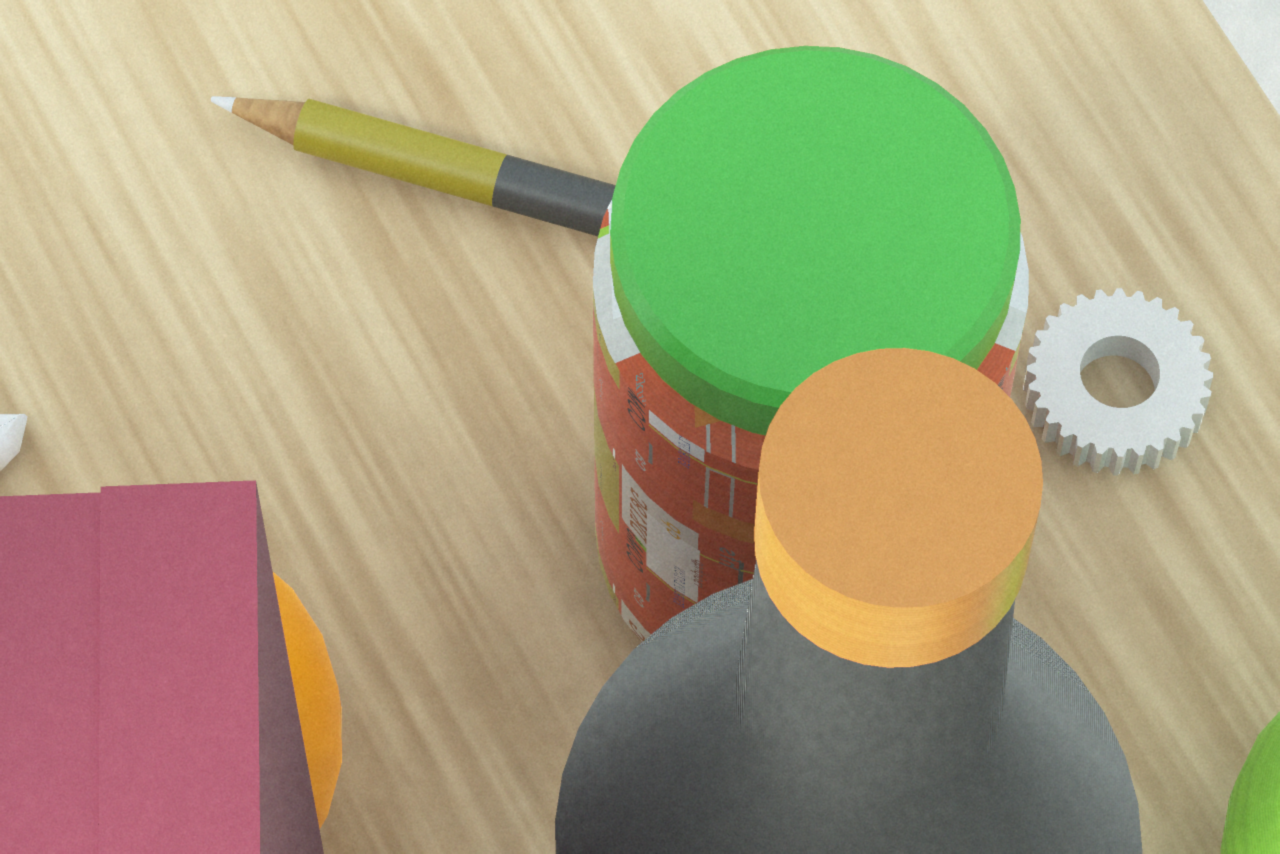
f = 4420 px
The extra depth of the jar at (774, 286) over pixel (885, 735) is 17.7 cm.
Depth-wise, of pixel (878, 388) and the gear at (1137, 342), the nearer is pixel (878, 388).
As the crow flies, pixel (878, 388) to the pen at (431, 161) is 34.9 cm.
